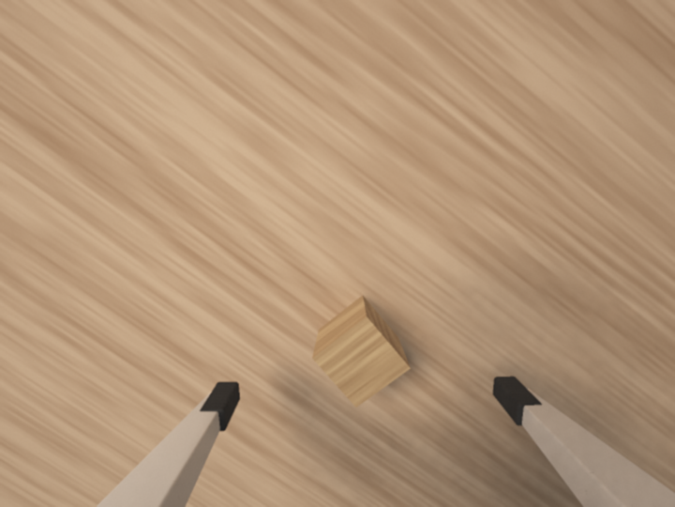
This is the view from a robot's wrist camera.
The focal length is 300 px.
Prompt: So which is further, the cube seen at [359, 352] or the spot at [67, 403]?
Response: The spot at [67, 403] is the more distant one.

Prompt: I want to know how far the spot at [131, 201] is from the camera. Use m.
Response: I'd estimate 0.134 m.

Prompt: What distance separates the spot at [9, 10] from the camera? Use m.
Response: Close to 0.122 m.

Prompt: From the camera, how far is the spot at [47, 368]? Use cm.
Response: Approximately 14.8 cm.

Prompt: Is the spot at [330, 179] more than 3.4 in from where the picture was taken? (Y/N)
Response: Y

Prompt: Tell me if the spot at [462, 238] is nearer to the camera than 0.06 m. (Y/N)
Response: N

